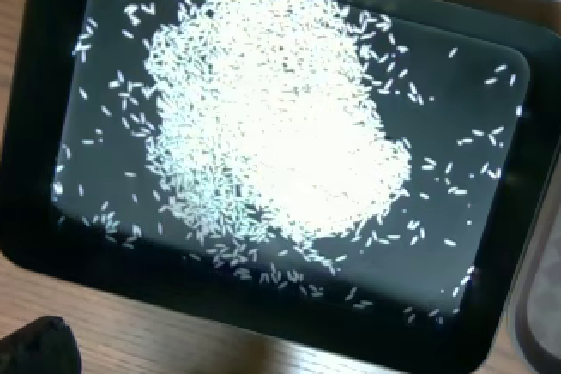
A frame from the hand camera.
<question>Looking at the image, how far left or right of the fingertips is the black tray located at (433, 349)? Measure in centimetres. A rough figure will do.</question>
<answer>right: 6</answer>
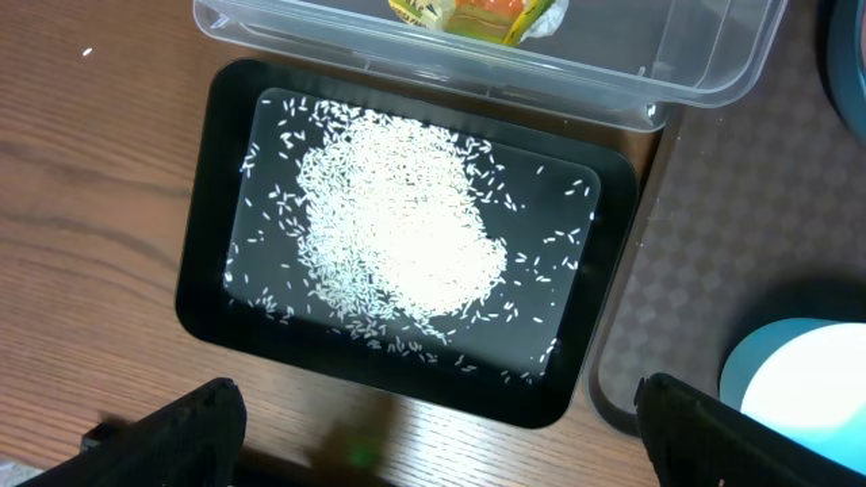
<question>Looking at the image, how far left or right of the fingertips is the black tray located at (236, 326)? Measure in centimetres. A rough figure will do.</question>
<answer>left: 15</answer>
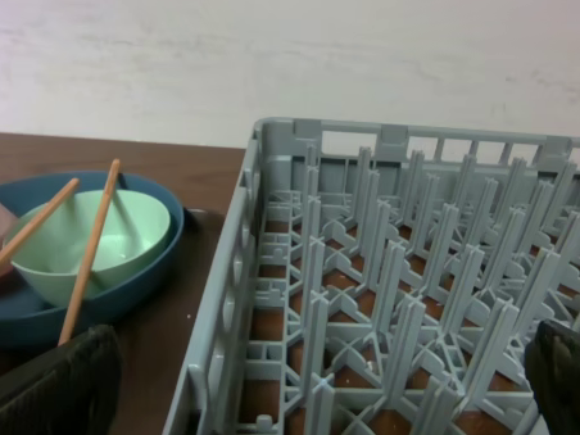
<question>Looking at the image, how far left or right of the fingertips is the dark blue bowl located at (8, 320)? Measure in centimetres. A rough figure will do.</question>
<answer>left: 19</answer>
